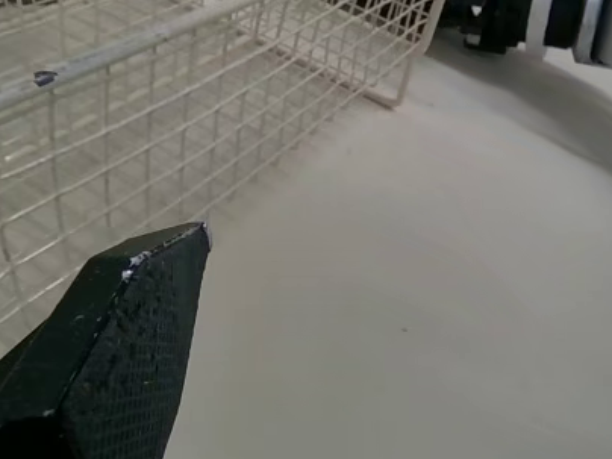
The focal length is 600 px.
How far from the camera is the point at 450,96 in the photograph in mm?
352

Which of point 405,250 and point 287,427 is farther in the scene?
point 405,250

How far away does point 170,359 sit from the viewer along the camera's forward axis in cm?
8.5

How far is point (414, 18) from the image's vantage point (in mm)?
306

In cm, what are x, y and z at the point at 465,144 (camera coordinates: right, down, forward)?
(8.8, -4.7, 31.9)

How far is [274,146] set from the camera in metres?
0.288

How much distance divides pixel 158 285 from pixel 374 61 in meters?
0.293

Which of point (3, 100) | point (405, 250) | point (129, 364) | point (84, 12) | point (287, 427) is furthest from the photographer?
point (84, 12)

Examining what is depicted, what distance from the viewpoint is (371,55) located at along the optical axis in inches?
13.78

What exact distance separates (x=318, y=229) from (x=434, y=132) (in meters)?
0.108

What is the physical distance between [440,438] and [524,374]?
4.6cm

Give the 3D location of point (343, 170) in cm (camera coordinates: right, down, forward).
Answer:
(1.8, -2.8, 28.5)

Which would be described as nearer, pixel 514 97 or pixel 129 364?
pixel 129 364

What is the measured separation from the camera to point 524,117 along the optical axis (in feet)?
1.150

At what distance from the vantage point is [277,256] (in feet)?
0.785

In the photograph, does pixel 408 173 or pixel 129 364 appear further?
pixel 408 173

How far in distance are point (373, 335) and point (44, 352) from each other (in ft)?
0.542

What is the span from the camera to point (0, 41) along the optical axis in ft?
0.977

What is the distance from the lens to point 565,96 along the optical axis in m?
0.379

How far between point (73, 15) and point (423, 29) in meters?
0.189

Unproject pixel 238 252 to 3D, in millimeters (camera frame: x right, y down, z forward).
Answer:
(-26, 9, 237)

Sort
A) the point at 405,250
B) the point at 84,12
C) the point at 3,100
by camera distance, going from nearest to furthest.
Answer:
1. the point at 3,100
2. the point at 405,250
3. the point at 84,12

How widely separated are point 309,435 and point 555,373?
0.322ft
